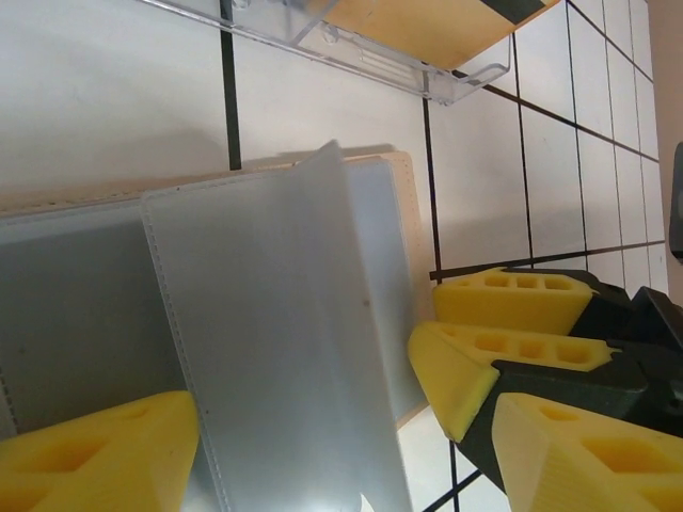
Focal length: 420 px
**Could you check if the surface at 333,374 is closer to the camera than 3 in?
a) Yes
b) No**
b) No

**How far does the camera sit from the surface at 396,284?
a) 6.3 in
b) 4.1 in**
a) 6.3 in

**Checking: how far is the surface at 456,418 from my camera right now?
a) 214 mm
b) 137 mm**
b) 137 mm

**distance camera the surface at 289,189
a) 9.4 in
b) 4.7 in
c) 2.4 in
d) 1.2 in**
b) 4.7 in

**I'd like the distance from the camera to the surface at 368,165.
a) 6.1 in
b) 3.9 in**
a) 6.1 in

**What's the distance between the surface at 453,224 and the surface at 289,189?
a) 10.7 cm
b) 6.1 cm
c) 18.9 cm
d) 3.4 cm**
a) 10.7 cm

